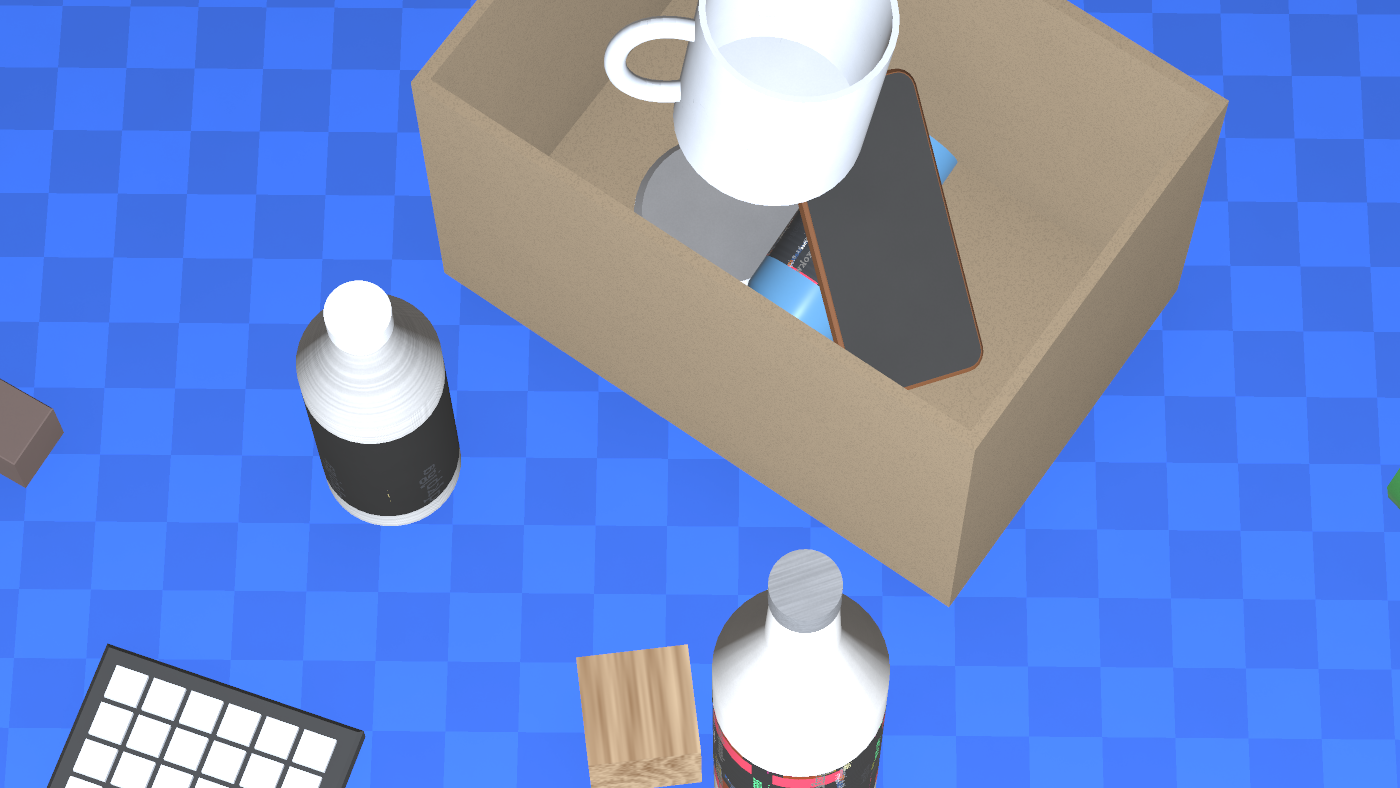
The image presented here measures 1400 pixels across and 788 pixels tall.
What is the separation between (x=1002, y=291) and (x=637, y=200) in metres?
0.18

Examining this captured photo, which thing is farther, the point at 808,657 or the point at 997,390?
the point at 997,390

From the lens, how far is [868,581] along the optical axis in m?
1.92

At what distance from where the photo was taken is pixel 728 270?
193.4cm

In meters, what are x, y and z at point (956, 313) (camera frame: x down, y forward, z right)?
(-0.037, 1.866, 0.119)

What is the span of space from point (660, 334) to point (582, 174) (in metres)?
0.17

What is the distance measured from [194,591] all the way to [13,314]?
172 millimetres

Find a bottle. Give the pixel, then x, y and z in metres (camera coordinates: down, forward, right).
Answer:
(379, 405), at (0.005, 1.794, -0.143)

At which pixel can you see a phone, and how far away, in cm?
(894, 252), 185.5 cm

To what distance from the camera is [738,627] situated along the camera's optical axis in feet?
5.56

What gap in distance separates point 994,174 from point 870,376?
28.5cm

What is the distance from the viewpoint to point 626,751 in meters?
1.83

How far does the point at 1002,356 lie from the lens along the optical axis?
195.4 cm

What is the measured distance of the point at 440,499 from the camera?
1.93 metres

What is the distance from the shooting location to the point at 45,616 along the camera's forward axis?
1914 mm

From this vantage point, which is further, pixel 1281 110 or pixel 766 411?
pixel 1281 110

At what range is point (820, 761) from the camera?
1.71 metres

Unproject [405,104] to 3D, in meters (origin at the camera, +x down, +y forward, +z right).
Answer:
(-0.145, 2.008, -0.147)

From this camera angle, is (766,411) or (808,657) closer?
(808,657)
